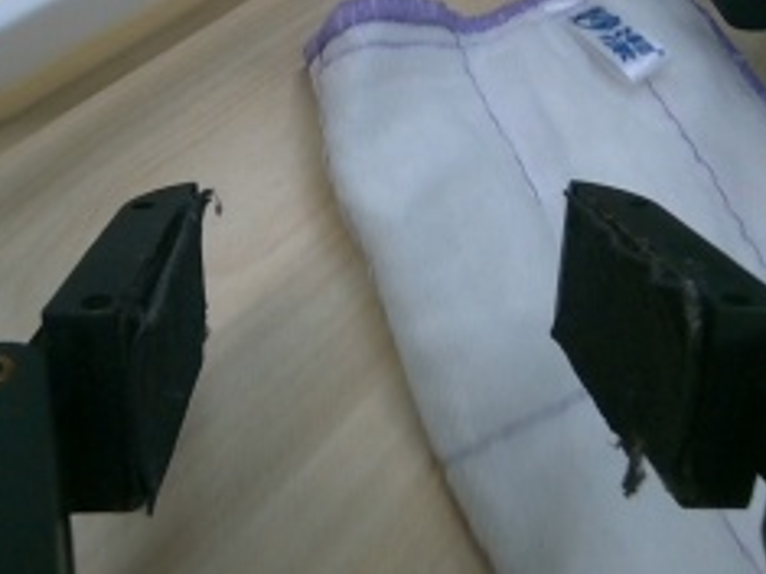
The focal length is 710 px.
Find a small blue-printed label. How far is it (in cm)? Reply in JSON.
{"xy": [620, 44], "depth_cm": 17.3}
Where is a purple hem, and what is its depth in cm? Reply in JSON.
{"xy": [383, 8], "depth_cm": 16.7}
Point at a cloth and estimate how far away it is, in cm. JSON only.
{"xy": [480, 109], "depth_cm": 16.3}
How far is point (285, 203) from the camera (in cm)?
14.7
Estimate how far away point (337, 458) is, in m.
0.12
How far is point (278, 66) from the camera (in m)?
0.17
